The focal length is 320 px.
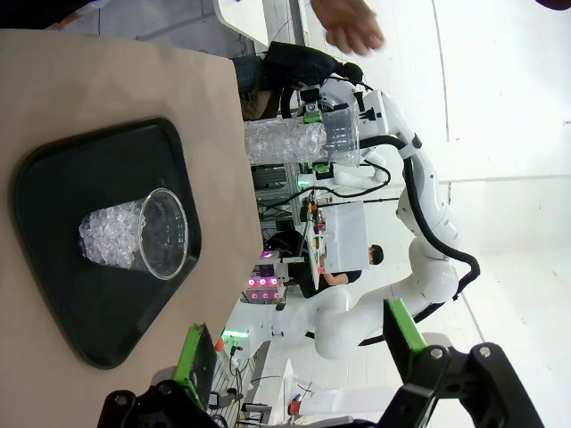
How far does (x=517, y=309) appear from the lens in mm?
2757

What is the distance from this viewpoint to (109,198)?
359 mm

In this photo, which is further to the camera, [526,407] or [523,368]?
[523,368]

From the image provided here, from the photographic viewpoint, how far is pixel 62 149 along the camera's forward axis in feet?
0.892

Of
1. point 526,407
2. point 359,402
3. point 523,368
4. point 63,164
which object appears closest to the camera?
point 526,407

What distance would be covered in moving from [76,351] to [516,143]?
13.911 feet

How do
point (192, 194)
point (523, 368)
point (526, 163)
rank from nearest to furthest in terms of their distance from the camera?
point (192, 194) < point (523, 368) < point (526, 163)

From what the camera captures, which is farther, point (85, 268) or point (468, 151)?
point (468, 151)

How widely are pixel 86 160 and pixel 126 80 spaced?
0.468 feet

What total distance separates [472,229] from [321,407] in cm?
341.5

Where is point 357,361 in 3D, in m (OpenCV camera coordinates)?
(0.647, 1.303, 3.015)

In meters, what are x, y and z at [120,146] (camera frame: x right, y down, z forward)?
(-0.230, -0.114, 0.379)

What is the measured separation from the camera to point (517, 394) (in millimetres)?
70

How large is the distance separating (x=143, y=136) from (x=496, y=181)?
158.68 inches

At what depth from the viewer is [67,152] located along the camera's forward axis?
0.934 ft

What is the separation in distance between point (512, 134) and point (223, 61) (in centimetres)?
371.9

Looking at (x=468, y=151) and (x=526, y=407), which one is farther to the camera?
(x=468, y=151)

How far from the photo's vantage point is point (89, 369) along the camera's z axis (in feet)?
0.982

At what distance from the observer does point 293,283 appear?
3.508m

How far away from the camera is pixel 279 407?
1187 millimetres

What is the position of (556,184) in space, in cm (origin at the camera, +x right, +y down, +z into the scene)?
(339.6, -61.8, 312.6)

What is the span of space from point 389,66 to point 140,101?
3511 mm

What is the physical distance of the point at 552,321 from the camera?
242.3 cm
